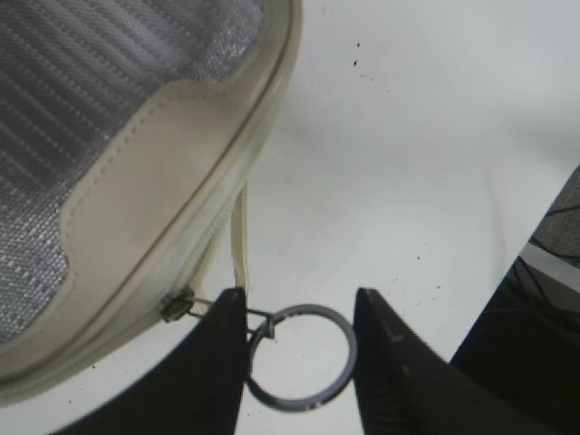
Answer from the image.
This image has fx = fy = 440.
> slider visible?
yes
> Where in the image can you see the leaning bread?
I don't see the leaning bread anywhere in the frame.
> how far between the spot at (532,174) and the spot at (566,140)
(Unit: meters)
The segment joining the spot at (532,174) and the spot at (566,140) has a length of 0.035 m.
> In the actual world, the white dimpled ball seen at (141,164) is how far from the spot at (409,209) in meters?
I can't see the white dimpled ball here.
